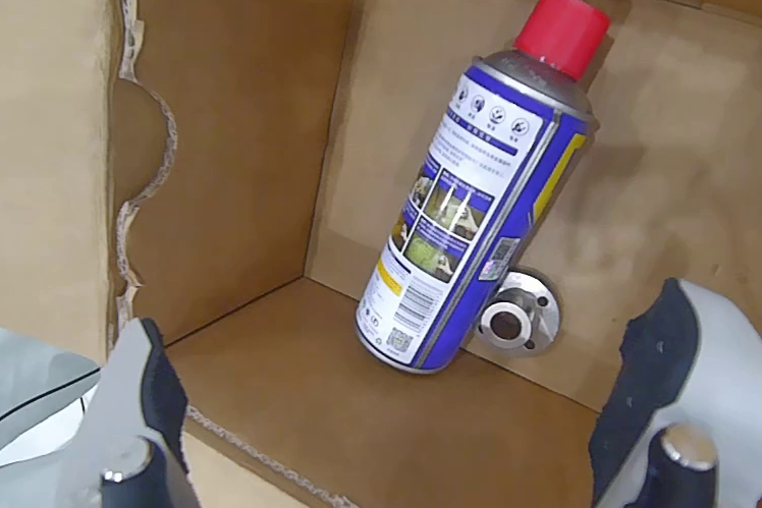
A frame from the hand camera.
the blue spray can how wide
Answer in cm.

6.5 cm.

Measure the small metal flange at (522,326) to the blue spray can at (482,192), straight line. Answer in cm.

9.7 cm.

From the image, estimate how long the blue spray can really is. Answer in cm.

19.6 cm.

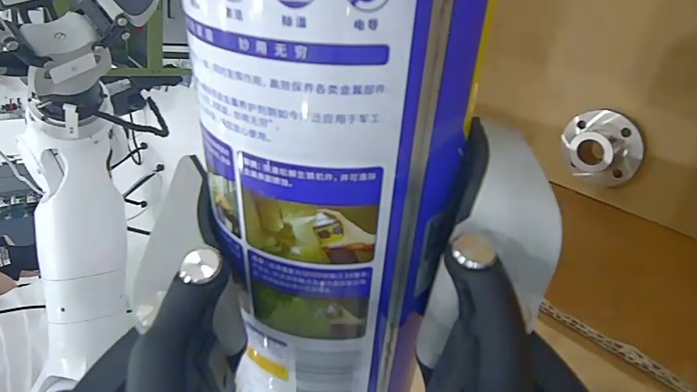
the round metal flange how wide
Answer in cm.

5.2 cm.

